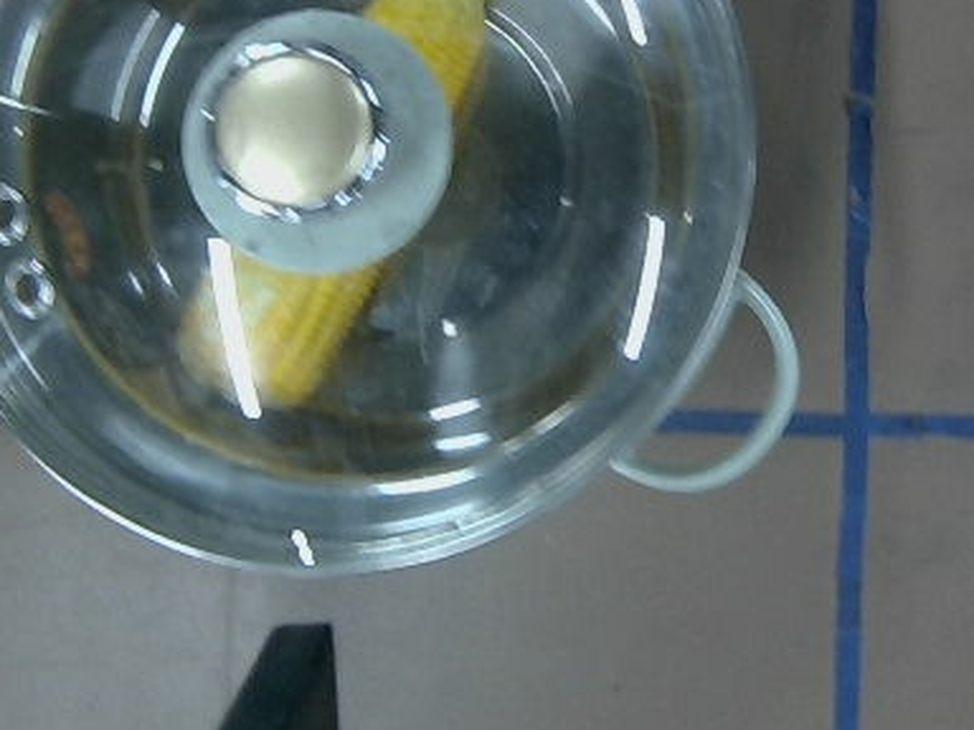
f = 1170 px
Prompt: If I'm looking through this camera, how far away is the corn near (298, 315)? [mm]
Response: 385 mm

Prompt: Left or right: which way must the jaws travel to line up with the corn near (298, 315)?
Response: left

